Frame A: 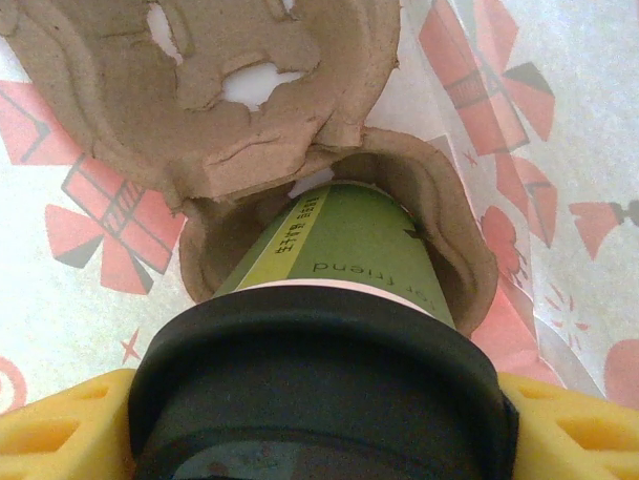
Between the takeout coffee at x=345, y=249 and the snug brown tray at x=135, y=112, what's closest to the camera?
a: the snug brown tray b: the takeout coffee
b
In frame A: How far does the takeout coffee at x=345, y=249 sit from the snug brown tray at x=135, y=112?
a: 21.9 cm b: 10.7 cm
b
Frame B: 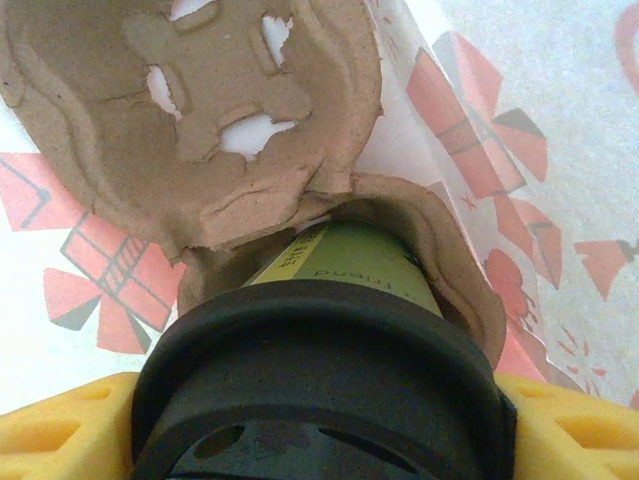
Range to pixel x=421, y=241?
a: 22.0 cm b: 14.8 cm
b
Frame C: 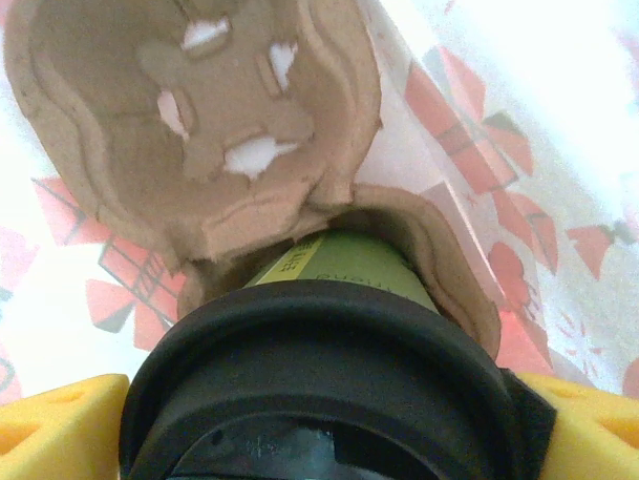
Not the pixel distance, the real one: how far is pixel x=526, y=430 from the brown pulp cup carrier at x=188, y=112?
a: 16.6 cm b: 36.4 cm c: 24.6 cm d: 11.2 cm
a
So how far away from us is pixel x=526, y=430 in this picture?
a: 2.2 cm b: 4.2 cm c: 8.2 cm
c
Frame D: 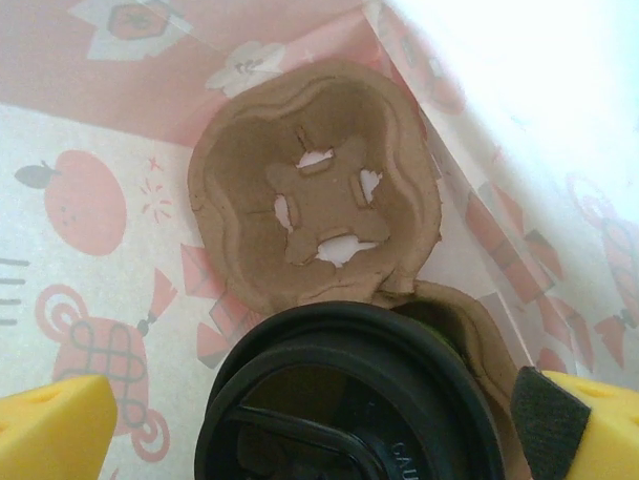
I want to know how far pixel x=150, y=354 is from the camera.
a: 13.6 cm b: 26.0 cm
b
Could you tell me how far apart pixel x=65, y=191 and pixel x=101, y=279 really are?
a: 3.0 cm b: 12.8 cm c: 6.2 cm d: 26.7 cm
c
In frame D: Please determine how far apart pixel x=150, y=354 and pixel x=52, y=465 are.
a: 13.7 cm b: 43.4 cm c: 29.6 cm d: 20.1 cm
d
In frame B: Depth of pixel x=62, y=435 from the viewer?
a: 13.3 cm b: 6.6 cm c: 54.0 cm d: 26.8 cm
b
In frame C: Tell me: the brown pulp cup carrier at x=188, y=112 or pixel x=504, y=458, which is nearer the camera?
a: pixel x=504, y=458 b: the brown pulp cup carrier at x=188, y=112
a
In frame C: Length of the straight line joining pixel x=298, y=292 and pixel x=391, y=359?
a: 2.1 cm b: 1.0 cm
a
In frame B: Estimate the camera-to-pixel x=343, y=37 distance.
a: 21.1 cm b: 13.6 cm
b
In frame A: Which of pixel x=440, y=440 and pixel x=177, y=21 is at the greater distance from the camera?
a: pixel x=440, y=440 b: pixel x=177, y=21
b
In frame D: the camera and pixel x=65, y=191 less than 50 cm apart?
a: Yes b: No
a
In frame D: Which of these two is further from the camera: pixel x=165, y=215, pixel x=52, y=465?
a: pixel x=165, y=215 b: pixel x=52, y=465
a
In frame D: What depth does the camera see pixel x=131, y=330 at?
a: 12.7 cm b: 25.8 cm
b
